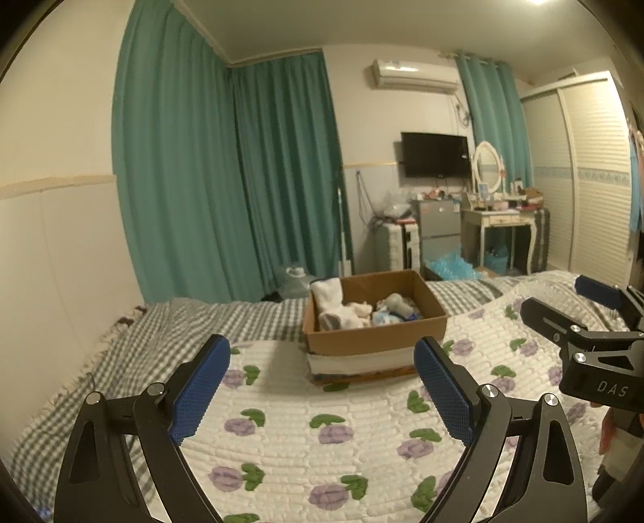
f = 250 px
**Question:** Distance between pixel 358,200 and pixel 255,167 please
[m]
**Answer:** About 0.983 meters

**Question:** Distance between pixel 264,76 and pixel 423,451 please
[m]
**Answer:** About 2.741 meters

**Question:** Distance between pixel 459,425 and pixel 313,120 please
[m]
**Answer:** About 2.396 meters

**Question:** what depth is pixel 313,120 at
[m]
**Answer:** About 1.980 meters

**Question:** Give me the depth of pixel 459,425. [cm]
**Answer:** About 6.2 centimeters

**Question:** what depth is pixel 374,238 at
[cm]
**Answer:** About 217.8 centimeters

